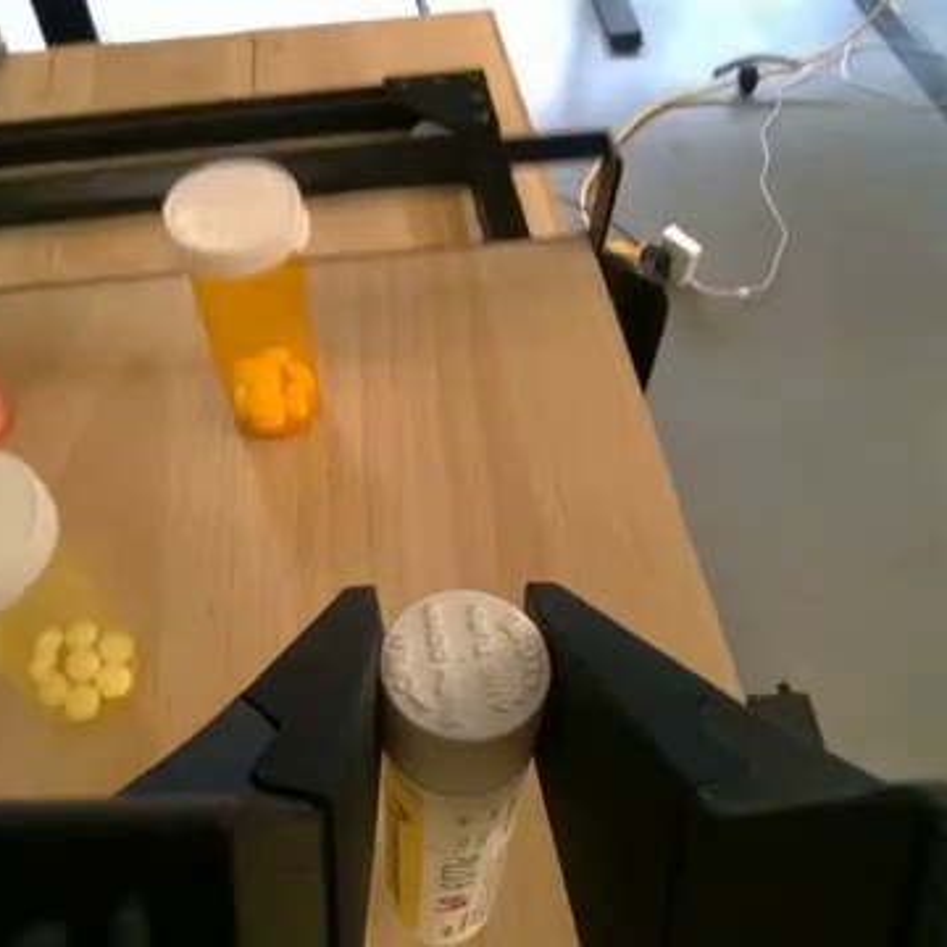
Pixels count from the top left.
1. What's the depth to the white tube bottle at 461,669?
3.4 in
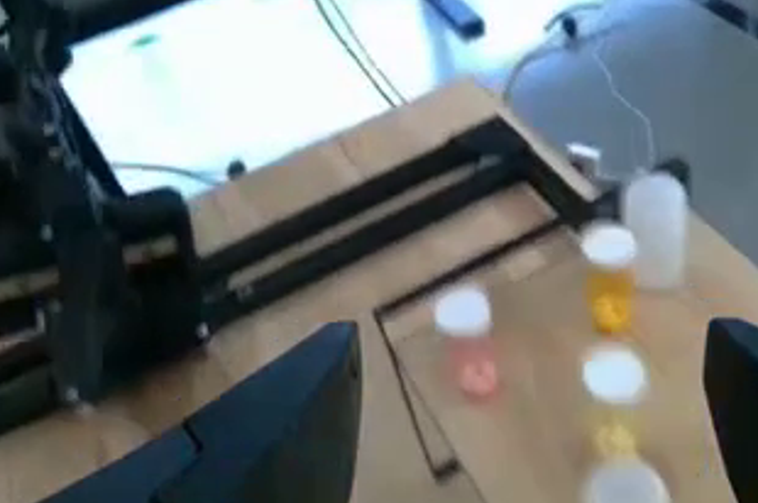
2. What's the depth to the white cap at 614,369?
13.2 in
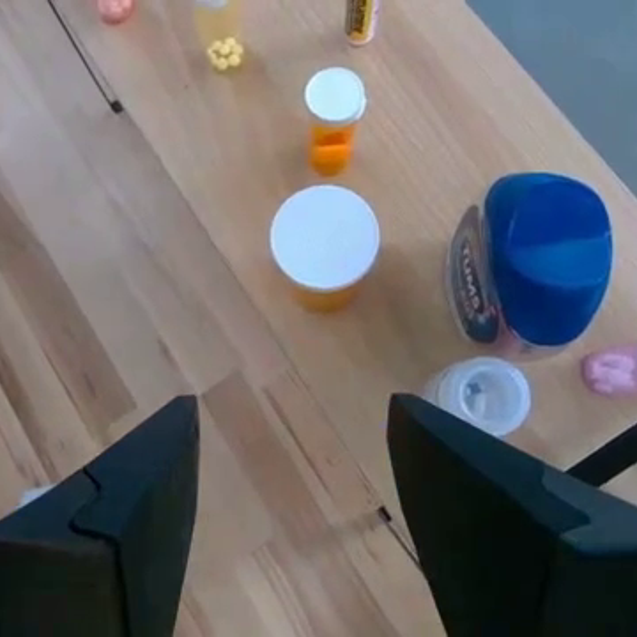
3. What's the depth to the orange bottle at 333,91?
10.0 in
